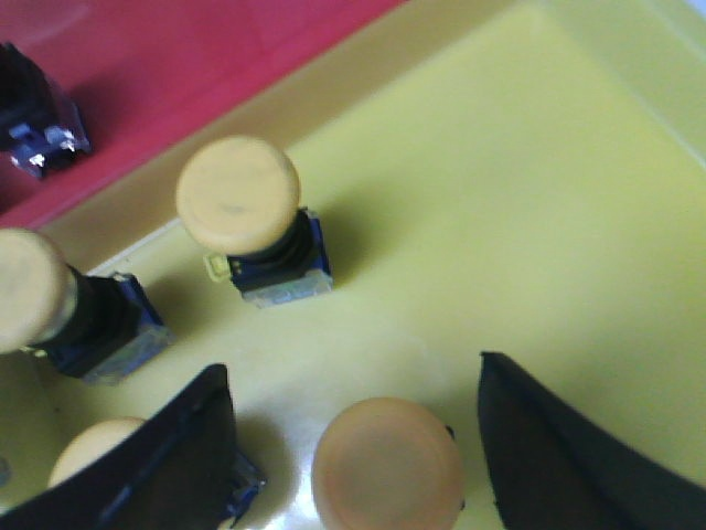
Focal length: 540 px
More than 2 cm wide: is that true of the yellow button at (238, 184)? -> Yes
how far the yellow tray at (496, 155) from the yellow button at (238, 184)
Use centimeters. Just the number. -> 12.8
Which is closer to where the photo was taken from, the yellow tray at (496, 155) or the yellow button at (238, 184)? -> yellow button
